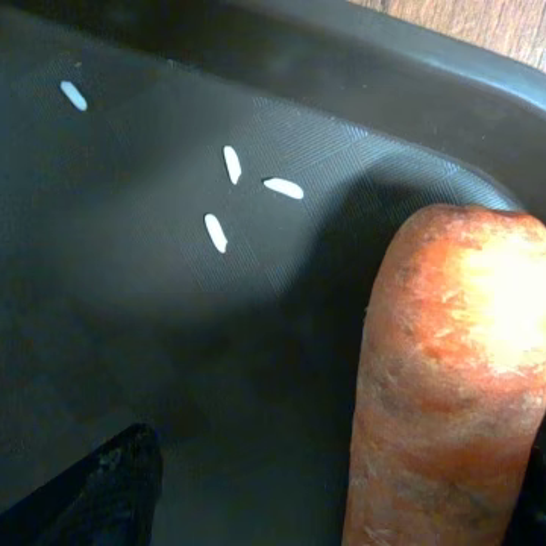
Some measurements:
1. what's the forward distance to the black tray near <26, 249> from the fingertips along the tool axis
~1.6 centimeters.
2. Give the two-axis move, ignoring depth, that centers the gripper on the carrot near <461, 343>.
Right 2.0 centimeters, then up 3.4 centimeters.
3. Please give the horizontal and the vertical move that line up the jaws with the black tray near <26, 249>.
Left 5.7 centimeters, then up 3.5 centimeters.
